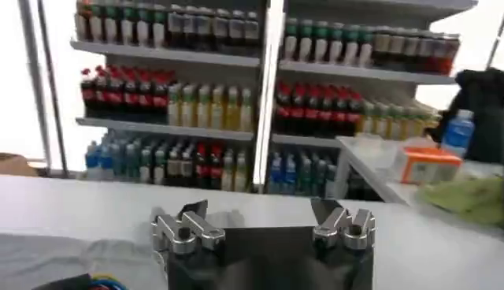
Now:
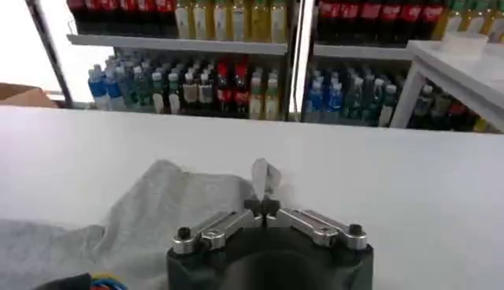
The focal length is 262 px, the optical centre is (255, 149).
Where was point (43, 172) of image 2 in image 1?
[111, 217]
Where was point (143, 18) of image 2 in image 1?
[142, 110]
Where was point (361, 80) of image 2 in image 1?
[309, 161]
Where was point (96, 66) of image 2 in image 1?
[92, 142]
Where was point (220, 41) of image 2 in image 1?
[200, 128]
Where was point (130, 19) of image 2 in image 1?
[132, 110]
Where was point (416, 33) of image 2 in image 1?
[345, 130]
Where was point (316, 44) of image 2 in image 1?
[274, 134]
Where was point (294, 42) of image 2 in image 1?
[258, 131]
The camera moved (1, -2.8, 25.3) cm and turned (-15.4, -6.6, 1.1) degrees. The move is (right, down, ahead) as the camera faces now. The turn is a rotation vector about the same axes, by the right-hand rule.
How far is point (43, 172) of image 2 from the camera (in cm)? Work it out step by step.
Same point in image 1: (111, 217)
Lens distortion: small
Corrected for the turn = (111, 217) rotated by (15.4, 6.6, -1.1) degrees = (153, 146)
Parallax in x = 153 - 43 = 110 px
Pixels from centre = 153 - 255 = -102 px
Depth = (focal length * move right - pixels from centre * move ahead) / parallax = (262 * 1 - (-102) * 25.3) / 110 = (262 - (-2580.6)) / 110 = 2842.6 / 110 = 25.8 cm
